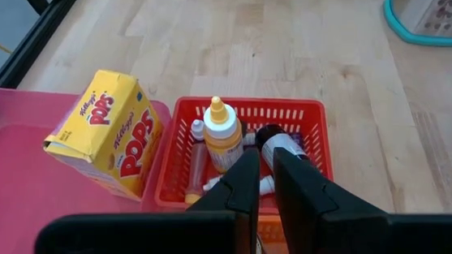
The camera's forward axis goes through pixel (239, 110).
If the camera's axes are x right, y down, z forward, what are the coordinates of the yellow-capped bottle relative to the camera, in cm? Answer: -1.2, 1.4, 20.9
